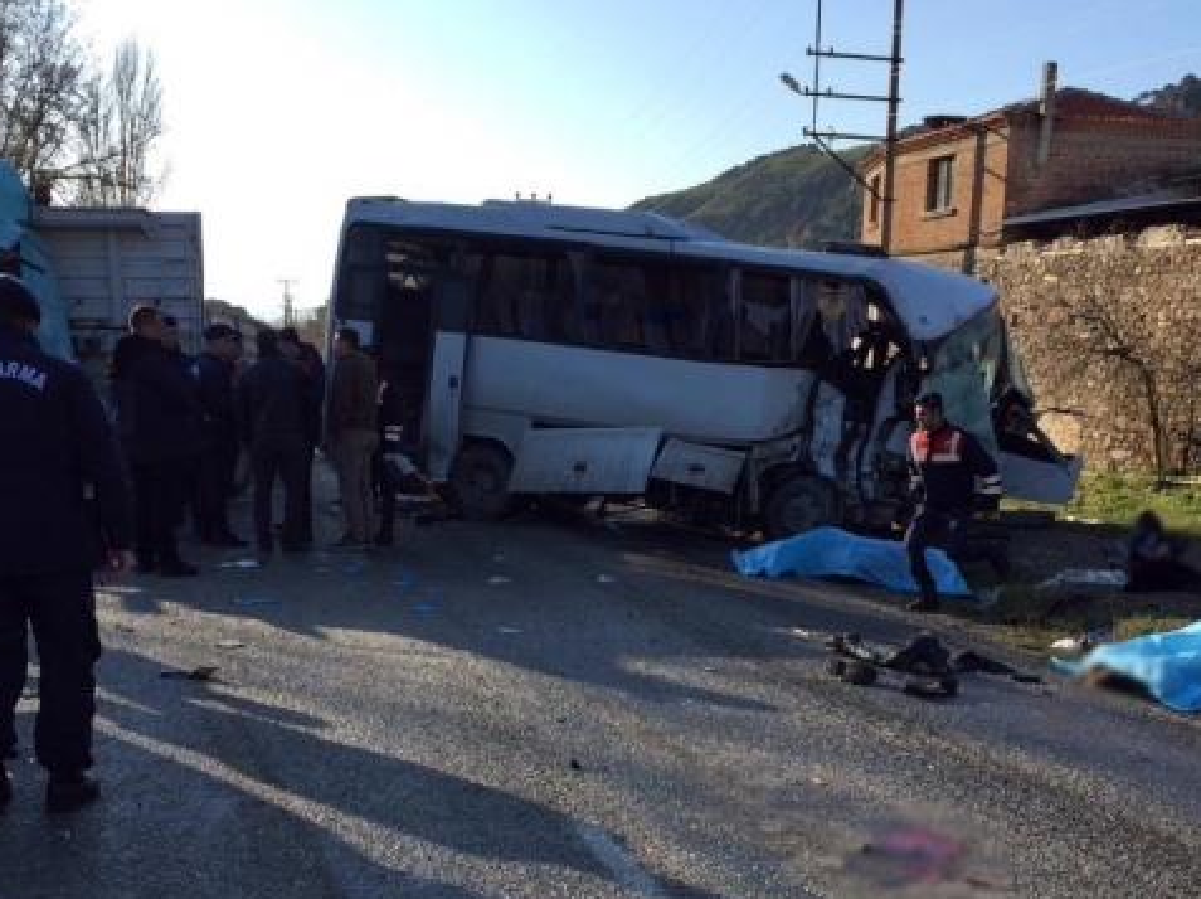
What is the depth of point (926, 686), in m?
7.277
